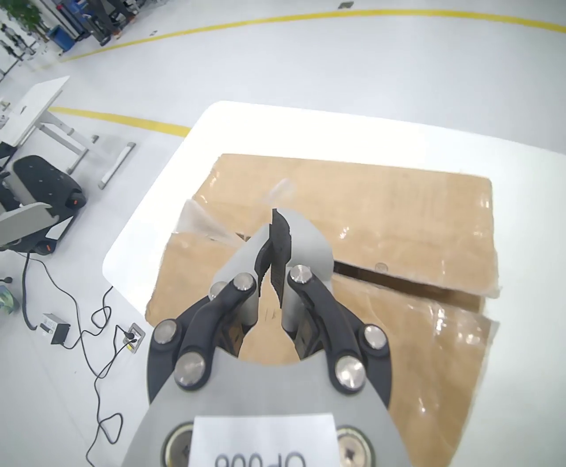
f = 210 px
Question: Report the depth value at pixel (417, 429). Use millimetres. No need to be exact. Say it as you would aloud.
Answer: one hundred thirty-six millimetres

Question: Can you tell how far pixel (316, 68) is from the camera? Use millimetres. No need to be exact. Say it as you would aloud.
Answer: one thousand five hundred five millimetres

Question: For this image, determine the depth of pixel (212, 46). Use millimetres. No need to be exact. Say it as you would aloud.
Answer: two thousand ninety-four millimetres

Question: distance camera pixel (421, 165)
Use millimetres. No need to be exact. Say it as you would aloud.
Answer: three hundred seventy-four millimetres

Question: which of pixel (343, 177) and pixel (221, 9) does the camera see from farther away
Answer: pixel (221, 9)

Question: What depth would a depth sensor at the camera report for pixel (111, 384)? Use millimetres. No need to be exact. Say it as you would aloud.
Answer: nine hundred eighty-one millimetres

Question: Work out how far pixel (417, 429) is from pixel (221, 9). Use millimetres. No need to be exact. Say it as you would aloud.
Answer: three thousand seven hundred thirty-three millimetres

